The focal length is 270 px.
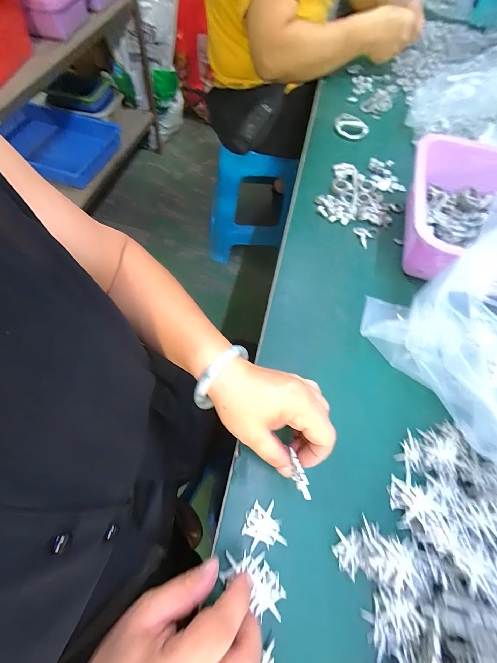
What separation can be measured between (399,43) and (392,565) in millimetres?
866

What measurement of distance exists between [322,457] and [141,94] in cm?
175.8

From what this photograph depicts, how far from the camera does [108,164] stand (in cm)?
132.7

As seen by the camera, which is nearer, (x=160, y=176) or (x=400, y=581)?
(x=400, y=581)

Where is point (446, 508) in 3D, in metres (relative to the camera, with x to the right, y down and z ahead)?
(0.174, 0.159, 0.248)

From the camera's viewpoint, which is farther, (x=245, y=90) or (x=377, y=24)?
(x=245, y=90)

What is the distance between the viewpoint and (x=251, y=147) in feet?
2.649

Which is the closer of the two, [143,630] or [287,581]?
[143,630]

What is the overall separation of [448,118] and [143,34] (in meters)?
1.330

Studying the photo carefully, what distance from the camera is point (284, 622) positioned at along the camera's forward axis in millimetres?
212

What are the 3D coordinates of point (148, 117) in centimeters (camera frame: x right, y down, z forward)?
(-53.1, -109.6, 138.8)

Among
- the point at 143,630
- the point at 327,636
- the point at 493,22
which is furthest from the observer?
the point at 493,22

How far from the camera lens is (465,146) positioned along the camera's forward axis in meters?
0.392

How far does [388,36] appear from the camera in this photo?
1.853ft

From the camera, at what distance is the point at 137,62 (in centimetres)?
121.2

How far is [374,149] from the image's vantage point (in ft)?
1.657

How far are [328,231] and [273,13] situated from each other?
0.469m

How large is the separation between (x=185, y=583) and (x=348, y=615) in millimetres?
139

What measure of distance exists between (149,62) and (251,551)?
1.764 m

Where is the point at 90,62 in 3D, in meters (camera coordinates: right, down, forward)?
(-0.736, -1.232, 1.228)

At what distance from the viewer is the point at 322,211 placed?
0.425 m

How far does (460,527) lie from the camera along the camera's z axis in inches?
9.42

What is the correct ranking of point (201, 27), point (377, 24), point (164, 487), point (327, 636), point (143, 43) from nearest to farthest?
point (327, 636)
point (164, 487)
point (377, 24)
point (143, 43)
point (201, 27)
